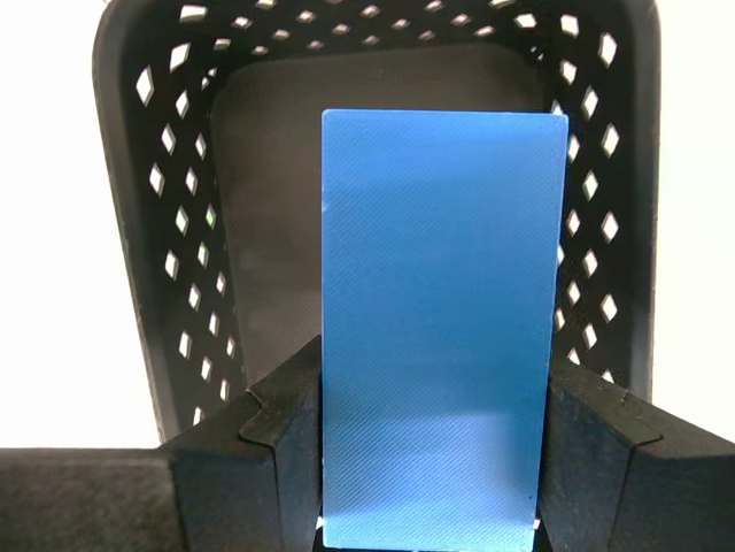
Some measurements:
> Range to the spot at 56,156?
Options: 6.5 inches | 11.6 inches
6.5 inches
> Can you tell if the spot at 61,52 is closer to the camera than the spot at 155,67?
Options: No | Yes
No
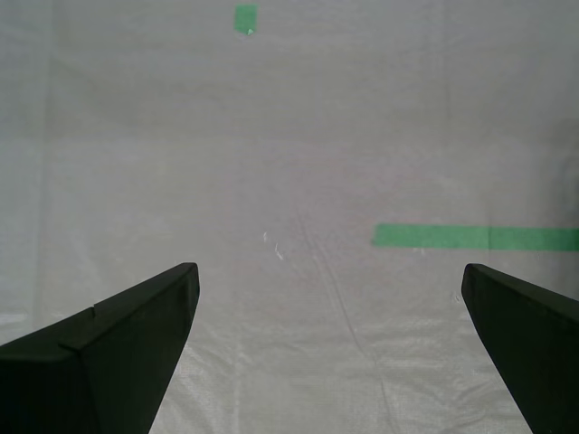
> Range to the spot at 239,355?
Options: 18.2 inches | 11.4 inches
11.4 inches
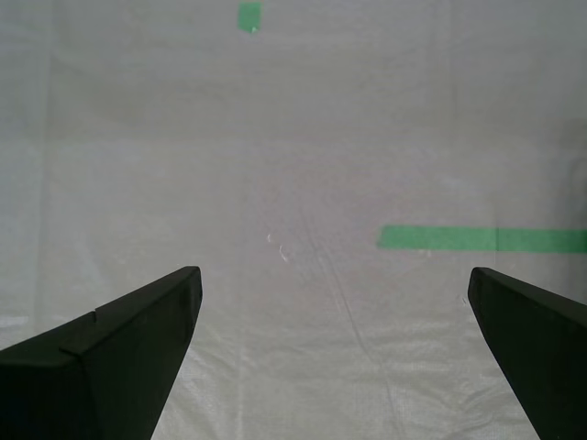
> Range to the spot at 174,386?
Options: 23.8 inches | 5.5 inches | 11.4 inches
11.4 inches
